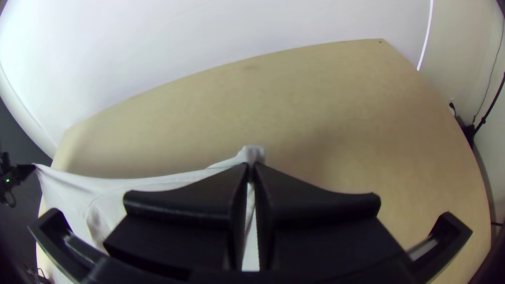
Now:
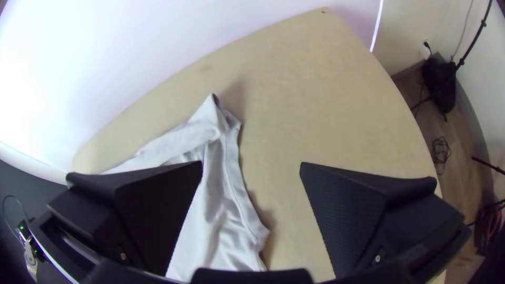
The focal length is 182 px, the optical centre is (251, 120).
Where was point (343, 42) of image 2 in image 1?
[403, 70]
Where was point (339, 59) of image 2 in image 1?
[401, 83]
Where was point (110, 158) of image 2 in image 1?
[100, 139]
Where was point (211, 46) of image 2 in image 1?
[258, 52]
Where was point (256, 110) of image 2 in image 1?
[312, 119]
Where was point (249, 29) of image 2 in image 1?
[302, 45]
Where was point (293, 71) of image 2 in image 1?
[356, 86]
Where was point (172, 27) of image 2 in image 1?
[224, 15]
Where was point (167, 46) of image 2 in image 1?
[211, 36]
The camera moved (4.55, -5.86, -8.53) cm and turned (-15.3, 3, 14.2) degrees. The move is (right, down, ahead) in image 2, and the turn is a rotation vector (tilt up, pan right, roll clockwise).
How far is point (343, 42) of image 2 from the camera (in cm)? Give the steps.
Match in image 1: (403, 70)
Lens distortion: too large to triangulate
Depth by eye ~ 28.0 cm
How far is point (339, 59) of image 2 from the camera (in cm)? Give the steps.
Match in image 1: (401, 83)
Lens distortion: too large to triangulate
Depth by eye ~ 27.2 cm
